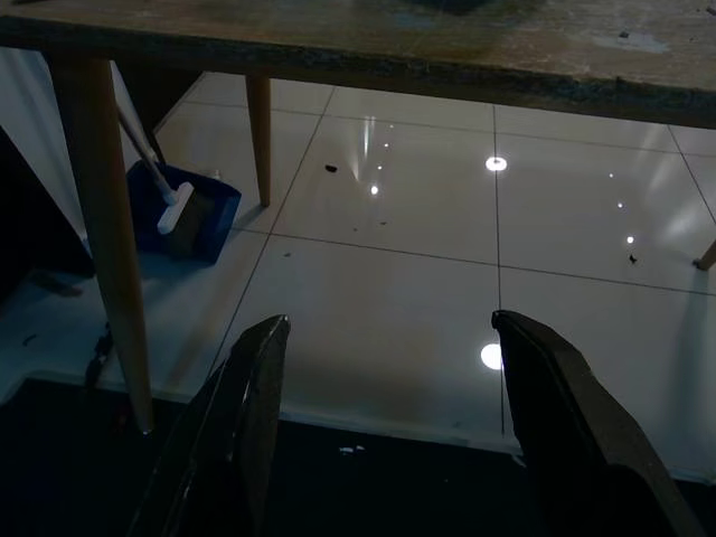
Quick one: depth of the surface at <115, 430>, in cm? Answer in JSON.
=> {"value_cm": 84.6}
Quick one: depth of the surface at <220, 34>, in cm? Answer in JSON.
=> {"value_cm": 22.8}
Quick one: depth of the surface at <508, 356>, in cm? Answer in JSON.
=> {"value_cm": 10.2}
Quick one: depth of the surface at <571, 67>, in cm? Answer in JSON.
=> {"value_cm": 20.8}
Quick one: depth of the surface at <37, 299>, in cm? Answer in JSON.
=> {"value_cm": 104.4}
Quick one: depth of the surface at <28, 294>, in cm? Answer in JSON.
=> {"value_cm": 105.1}
